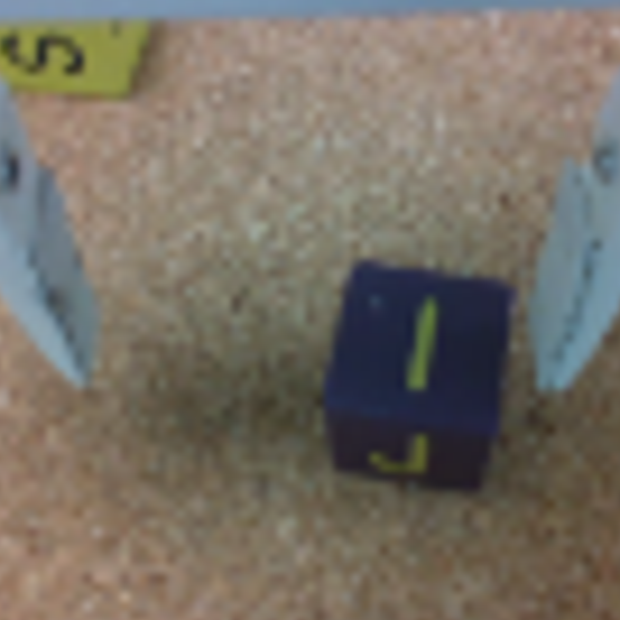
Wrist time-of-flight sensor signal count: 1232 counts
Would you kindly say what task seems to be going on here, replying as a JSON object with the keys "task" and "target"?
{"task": "seemingly positioning the open gripper to pick up an object", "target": "dark blue-purple cube"}

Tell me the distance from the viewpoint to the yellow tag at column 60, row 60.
26.8 cm

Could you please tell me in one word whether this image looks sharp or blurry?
Blurry

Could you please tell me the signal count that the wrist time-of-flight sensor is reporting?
1232 counts

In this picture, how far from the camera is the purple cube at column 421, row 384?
17.8 cm

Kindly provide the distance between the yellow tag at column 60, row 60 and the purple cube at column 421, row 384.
15.0 cm

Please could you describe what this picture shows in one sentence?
A dark blue-purple cube with yellow markings sits on a speckled brown, cork-like surface between two pale gripper fingers, with part of a yellow object bearing a black character at the top left.

